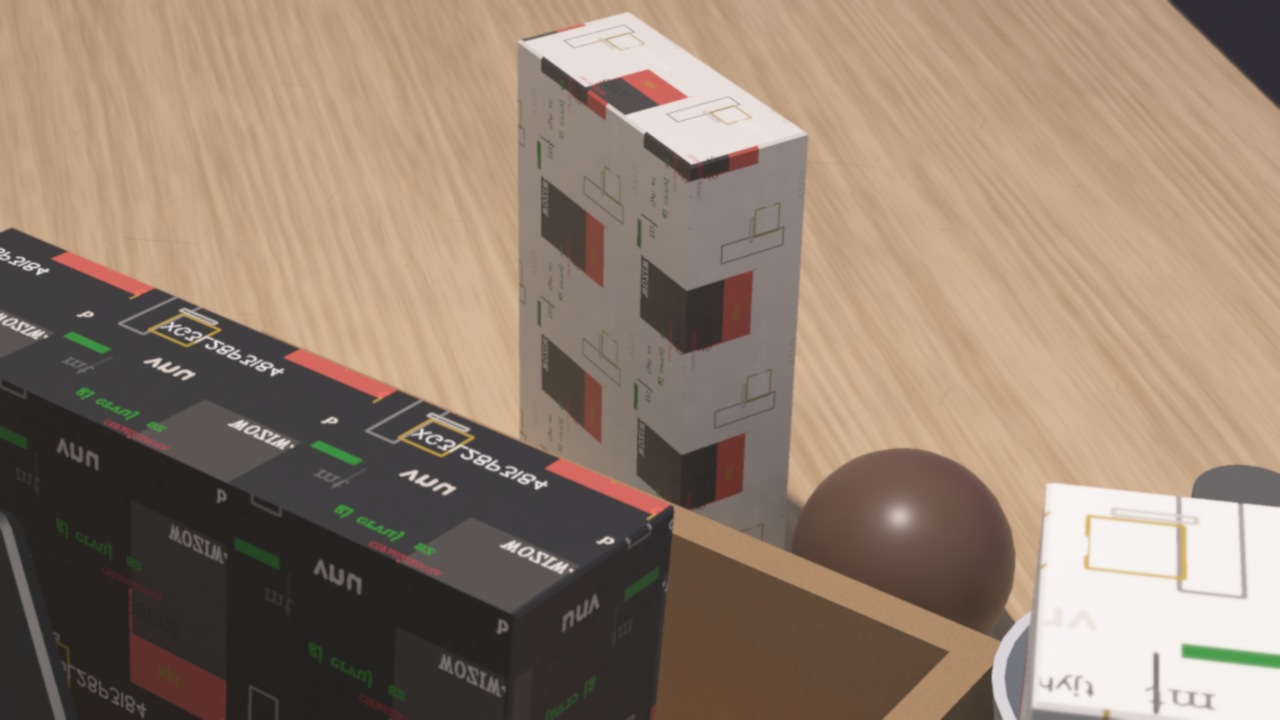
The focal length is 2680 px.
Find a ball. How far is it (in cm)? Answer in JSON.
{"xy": [913, 534], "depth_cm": 76.6}
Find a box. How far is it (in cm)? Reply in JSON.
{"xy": [658, 271], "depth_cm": 76.4}
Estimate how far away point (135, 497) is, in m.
0.59
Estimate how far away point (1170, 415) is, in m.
0.93
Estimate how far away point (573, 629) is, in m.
0.55
